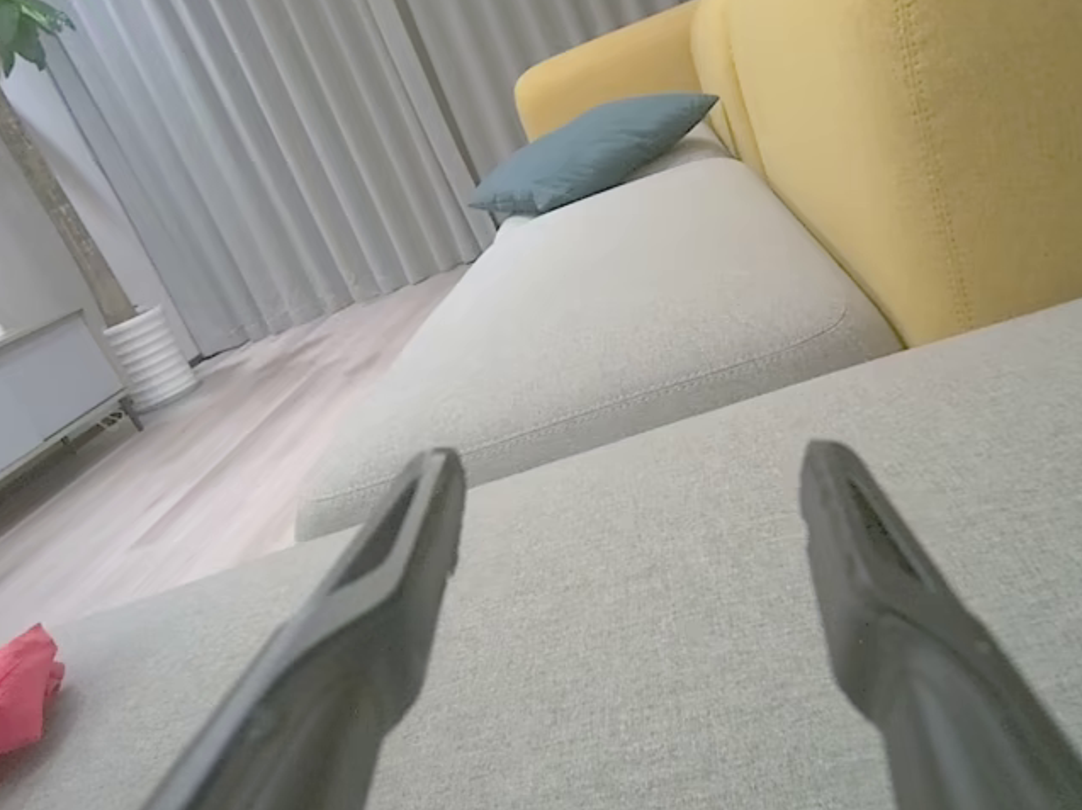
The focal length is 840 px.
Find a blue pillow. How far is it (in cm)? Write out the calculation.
Location: (578, 162)
Endpoints: (486, 210), (700, 95)
Apparent size = sqrt((700 - 486)^2 + (210 - 95)^2) = 243 px
True size: about 53.2 cm
Distance from the camera = focal length * true size / apparent size = 840 * 53.2 / 243 = 183.9 cm
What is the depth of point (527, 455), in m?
0.69
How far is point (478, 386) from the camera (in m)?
0.77
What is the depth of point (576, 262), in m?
1.08
